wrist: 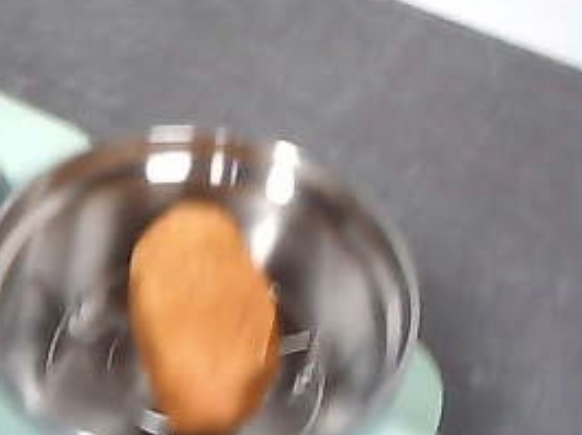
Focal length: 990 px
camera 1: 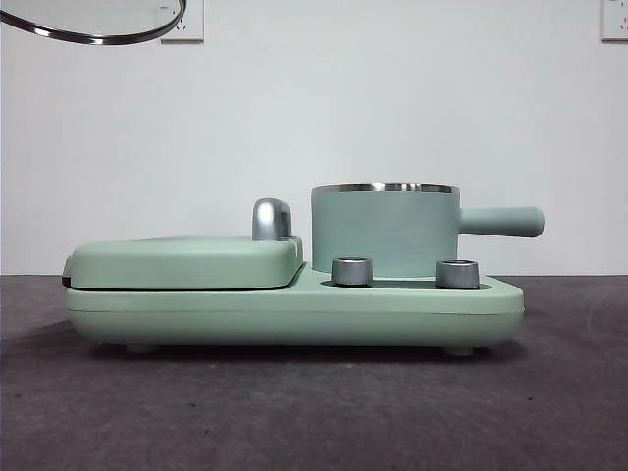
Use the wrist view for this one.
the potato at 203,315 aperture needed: 5.1 centimetres.
